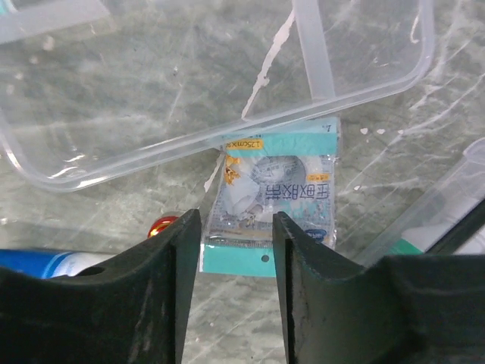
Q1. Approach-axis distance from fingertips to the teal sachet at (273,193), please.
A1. 1.5 cm

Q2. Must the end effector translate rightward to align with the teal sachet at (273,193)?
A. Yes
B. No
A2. A

